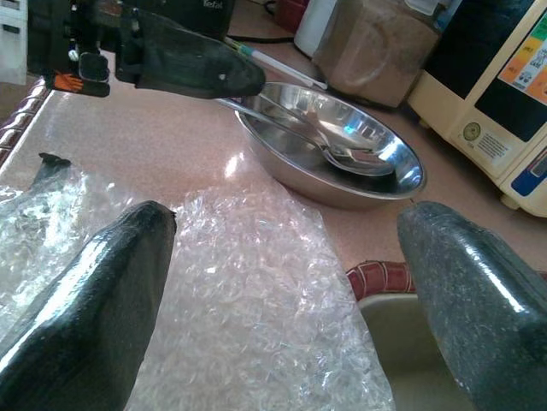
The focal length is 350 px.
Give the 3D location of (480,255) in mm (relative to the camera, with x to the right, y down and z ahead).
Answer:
(41, 11, 67)

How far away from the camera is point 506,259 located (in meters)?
0.065

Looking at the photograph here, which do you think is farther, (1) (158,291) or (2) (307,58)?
(2) (307,58)

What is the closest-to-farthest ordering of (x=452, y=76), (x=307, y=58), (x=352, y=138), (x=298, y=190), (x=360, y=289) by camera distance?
(x=360, y=289) → (x=298, y=190) → (x=352, y=138) → (x=452, y=76) → (x=307, y=58)

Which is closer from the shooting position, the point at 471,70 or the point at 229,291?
the point at 229,291

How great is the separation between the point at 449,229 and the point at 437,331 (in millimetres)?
25

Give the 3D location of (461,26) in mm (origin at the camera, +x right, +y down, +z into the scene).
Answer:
(217, -198, 387)

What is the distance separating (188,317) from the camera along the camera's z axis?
0.417 feet

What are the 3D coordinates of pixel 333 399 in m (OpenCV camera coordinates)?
(0.021, 0.067, 0.113)

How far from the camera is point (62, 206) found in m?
0.150

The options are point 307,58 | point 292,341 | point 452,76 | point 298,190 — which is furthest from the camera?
point 307,58

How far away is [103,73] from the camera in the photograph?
0.154m

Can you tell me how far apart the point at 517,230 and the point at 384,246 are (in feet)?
0.569

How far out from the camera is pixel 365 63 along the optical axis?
1.338ft

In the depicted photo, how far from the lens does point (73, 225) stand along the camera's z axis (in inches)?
5.53

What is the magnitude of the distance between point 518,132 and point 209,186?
0.290 meters

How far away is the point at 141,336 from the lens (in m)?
0.073

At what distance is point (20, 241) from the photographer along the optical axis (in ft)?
0.420

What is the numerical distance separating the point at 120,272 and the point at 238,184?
0.579 feet

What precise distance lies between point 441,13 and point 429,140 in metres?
0.145

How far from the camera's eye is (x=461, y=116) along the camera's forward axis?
372 mm
